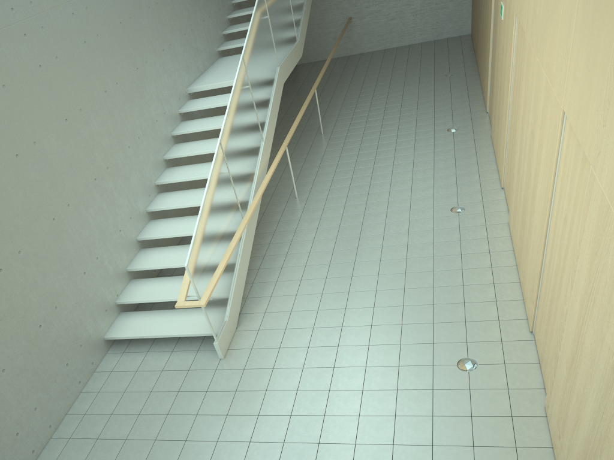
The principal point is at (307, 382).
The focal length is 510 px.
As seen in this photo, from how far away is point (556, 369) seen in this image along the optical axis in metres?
3.82

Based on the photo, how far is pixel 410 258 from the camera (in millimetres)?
6274

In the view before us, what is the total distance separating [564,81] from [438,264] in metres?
2.68

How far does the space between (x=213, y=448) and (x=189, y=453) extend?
23cm

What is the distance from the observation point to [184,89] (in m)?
8.01

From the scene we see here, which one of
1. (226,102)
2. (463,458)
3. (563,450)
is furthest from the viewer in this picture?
(226,102)

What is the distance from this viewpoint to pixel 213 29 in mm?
9093

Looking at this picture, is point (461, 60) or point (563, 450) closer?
point (563, 450)

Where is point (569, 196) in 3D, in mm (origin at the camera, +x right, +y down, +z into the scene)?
(1803, -1274, 3494)

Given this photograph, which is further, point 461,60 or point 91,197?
point 461,60

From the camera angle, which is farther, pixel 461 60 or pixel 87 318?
pixel 461 60

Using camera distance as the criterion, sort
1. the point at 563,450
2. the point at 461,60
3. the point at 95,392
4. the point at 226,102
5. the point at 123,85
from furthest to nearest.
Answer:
the point at 461,60
the point at 226,102
the point at 123,85
the point at 95,392
the point at 563,450

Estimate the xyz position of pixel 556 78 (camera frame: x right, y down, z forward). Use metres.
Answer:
(1.82, -2.22, 3.72)

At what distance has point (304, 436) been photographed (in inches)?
180

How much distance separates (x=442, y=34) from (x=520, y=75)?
9.74 m

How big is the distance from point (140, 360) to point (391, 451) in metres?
3.18

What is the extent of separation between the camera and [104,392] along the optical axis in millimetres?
5554

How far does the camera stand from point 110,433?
5.08 m

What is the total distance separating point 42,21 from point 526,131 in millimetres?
4983

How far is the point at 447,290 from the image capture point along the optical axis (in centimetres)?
567

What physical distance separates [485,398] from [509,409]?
8.8 inches

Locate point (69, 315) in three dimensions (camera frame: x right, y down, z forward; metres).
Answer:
(-2.56, -0.72, 5.48)

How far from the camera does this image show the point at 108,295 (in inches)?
241
